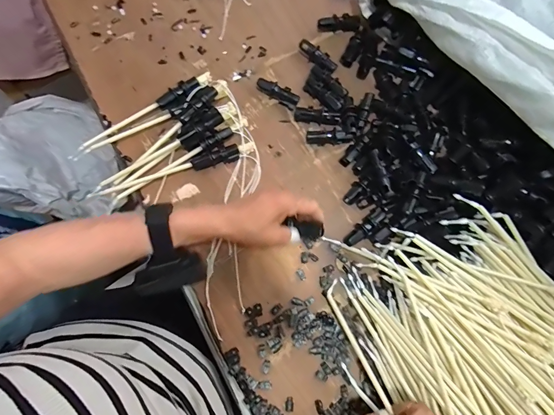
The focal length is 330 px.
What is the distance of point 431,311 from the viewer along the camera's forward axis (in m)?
0.382

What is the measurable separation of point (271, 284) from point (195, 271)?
11.2cm

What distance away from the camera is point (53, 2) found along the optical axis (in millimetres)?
529

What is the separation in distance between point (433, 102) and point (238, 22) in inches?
13.00

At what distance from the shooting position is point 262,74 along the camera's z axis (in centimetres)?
50.9

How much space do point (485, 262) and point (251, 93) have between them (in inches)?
15.45

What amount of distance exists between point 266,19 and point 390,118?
0.847ft

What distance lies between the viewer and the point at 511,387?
338 mm

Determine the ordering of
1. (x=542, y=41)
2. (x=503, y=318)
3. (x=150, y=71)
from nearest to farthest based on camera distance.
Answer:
(x=542, y=41) < (x=503, y=318) < (x=150, y=71)

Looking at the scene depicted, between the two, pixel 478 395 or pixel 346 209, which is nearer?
pixel 478 395

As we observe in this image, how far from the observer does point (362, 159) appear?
0.461 m

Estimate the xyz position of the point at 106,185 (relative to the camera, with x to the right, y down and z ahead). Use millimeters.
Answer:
(-217, -28, 426)

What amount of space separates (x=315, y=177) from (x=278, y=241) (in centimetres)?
14.3

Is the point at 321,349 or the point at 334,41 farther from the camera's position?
the point at 334,41

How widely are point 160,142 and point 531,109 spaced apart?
0.454 metres

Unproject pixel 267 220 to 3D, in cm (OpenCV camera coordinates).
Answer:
(-1.0, 1.4, 36.1)

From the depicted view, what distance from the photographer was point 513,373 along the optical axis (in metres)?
0.344

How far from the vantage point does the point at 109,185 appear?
16.79 inches

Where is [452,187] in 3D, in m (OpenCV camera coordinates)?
(0.231, -0.026, 0.422)

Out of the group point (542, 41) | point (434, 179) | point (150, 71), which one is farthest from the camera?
point (150, 71)

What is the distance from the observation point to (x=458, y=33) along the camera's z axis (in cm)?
39.4

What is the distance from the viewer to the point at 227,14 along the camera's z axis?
524 millimetres

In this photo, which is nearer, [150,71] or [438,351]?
[438,351]
